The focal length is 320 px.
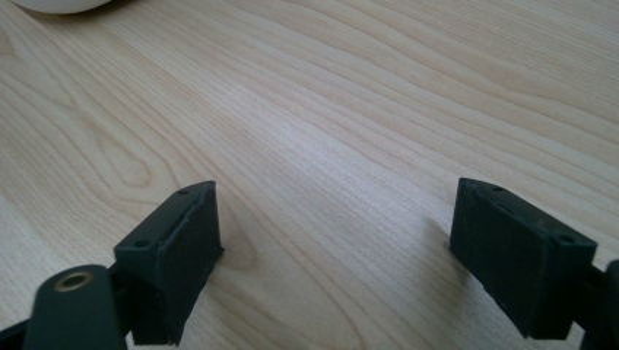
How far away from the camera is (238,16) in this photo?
0.159m

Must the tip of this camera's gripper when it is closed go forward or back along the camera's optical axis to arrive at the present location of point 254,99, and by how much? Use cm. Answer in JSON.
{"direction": "forward", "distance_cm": 2.0}

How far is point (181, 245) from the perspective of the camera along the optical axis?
0.220 feet

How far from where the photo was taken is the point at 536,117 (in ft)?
0.421

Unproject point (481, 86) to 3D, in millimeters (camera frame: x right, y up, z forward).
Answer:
(75, 39, 136)

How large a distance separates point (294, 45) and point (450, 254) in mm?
112

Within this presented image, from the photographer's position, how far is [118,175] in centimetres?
11.4

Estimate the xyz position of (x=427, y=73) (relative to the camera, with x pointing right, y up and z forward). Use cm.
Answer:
(5.3, 4.5, 14.0)

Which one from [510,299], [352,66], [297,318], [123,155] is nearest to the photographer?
[510,299]

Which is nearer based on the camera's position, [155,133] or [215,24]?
[155,133]

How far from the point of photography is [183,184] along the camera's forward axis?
0.113m

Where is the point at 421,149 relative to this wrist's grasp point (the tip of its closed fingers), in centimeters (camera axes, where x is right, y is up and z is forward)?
(3.4, 1.8, 0.8)

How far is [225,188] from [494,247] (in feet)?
0.272

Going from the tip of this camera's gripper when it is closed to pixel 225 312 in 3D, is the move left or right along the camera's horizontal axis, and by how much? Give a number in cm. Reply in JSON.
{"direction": "left", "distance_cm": 3.3}

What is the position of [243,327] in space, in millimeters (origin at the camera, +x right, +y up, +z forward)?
(-19, -43, 90)

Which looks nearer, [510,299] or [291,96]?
[510,299]

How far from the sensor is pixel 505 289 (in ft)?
0.228

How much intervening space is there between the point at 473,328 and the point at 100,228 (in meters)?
0.121

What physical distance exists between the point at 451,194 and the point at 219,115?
93 millimetres

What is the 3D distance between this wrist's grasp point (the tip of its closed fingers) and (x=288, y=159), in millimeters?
22

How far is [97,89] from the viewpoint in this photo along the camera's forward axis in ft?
0.442

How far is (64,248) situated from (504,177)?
0.499 ft

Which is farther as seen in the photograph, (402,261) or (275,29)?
(275,29)

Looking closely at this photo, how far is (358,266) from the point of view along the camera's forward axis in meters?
0.099

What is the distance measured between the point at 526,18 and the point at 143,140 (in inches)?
7.50

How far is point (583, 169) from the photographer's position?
0.116m

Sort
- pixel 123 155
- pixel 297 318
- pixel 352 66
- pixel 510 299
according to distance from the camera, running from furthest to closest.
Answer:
pixel 352 66 → pixel 123 155 → pixel 297 318 → pixel 510 299
